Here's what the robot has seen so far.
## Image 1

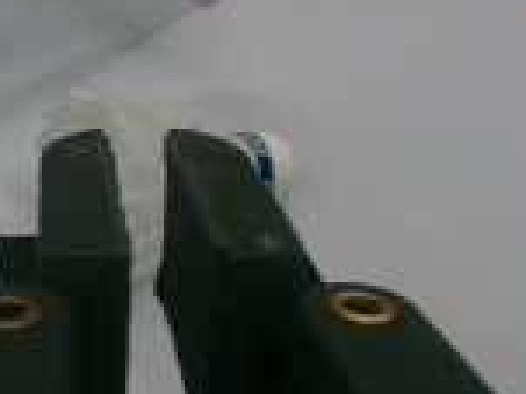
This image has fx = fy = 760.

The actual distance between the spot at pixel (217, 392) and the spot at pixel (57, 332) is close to 2 centimetres.
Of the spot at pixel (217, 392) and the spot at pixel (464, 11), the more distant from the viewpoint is the spot at pixel (464, 11).
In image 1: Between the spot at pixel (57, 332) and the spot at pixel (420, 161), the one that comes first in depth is the spot at pixel (57, 332).
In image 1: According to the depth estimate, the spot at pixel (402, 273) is 25 centimetres from the camera.
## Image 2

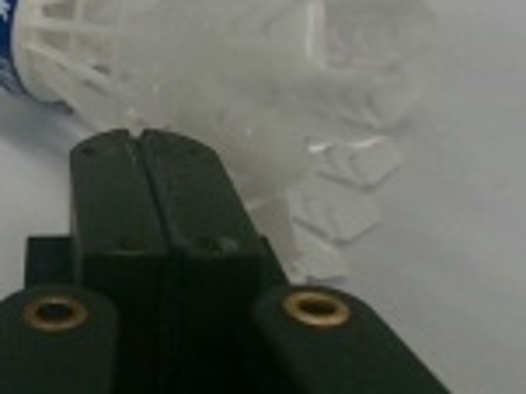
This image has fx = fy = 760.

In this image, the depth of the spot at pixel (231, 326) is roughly 8 centimetres.
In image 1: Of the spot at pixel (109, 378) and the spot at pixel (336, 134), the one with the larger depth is the spot at pixel (336, 134).
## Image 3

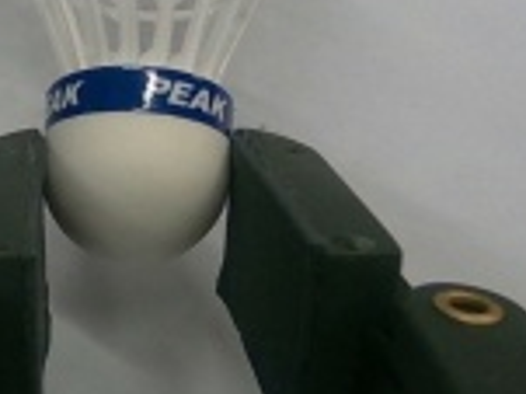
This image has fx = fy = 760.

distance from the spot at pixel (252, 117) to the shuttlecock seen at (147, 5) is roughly 4 centimetres
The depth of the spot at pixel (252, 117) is 14 centimetres.
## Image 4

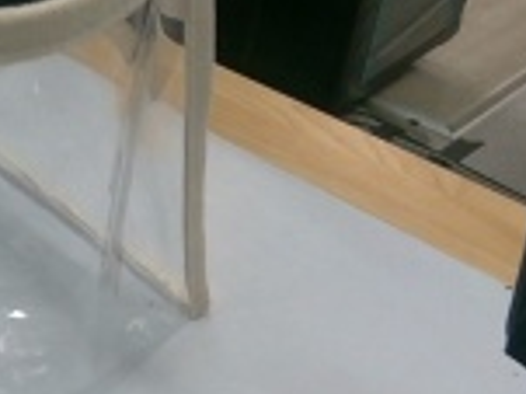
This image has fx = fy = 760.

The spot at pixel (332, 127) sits 53 centimetres from the camera.
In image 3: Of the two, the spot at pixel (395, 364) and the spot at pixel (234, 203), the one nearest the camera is the spot at pixel (395, 364).
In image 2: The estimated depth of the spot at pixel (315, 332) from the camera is 7 centimetres.
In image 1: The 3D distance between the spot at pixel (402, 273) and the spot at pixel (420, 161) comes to 5 centimetres.
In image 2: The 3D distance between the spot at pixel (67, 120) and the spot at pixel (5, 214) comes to 2 centimetres.
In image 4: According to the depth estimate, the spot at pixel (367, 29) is 168 centimetres from the camera.
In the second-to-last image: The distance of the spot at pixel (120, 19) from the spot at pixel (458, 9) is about 8 centimetres.
